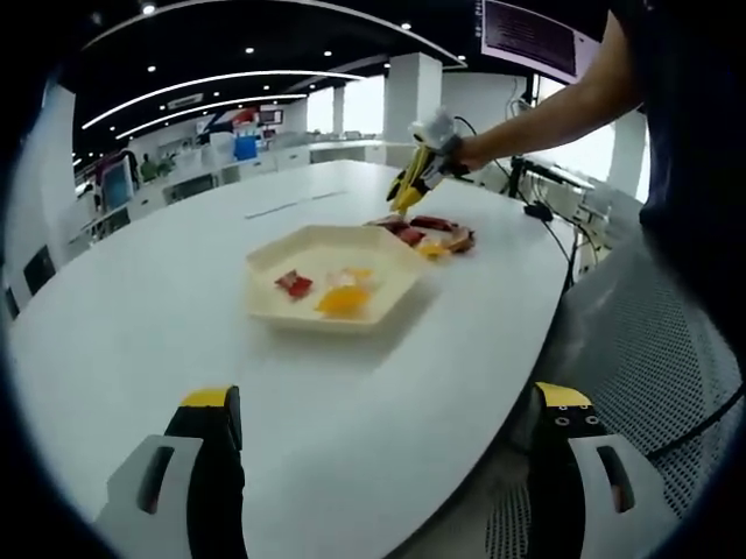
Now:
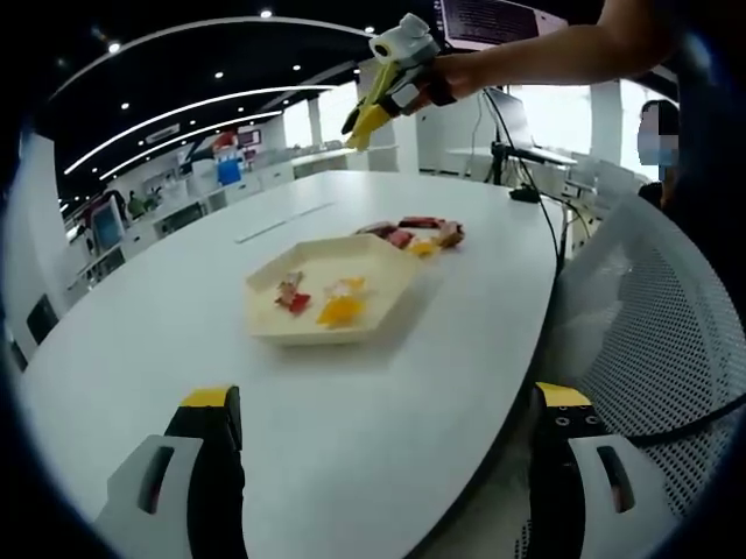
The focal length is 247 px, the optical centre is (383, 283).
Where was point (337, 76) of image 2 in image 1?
[367, 67]
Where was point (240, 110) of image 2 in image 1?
[266, 88]
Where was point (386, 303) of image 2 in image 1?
[389, 299]
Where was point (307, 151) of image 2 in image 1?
[326, 138]
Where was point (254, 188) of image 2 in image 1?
[269, 166]
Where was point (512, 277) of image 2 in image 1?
[518, 292]
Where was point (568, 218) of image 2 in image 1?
[578, 241]
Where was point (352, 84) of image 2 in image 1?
[381, 78]
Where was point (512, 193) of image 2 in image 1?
[526, 208]
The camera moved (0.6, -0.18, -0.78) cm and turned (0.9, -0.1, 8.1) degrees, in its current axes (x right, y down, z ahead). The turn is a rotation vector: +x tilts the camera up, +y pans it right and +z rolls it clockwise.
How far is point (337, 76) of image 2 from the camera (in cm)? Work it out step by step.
In image 1: (367, 67)
Lens distortion: too large to triangulate
Depth by eye ≈ 411.4 cm
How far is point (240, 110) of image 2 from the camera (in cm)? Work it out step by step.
In image 1: (266, 88)
Lens distortion: too large to triangulate
Depth by eye ≈ 441.5 cm
